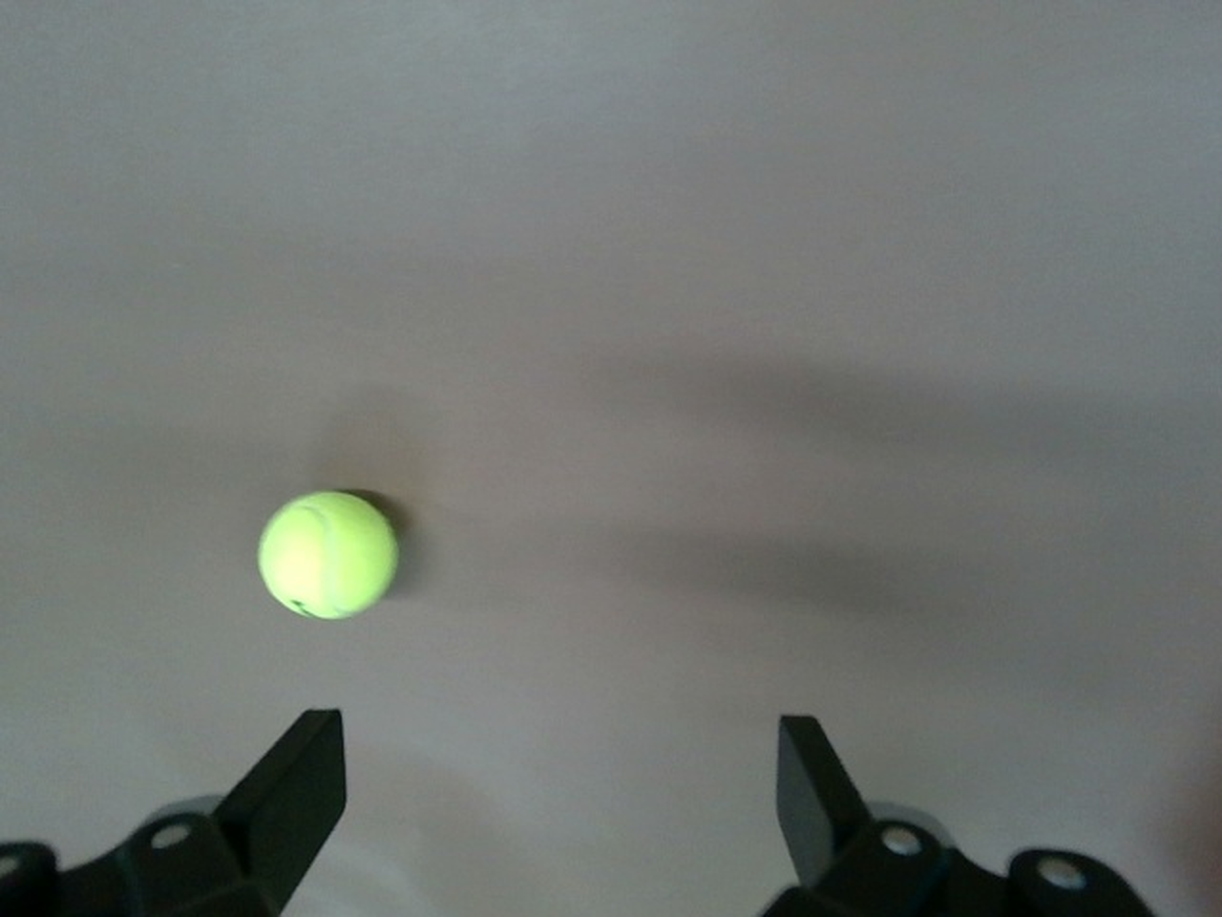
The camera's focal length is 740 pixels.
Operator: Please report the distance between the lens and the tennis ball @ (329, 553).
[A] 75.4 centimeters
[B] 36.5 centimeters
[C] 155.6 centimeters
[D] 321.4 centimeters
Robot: [B]
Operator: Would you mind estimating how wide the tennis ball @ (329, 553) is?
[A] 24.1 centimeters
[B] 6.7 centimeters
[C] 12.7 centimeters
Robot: [B]
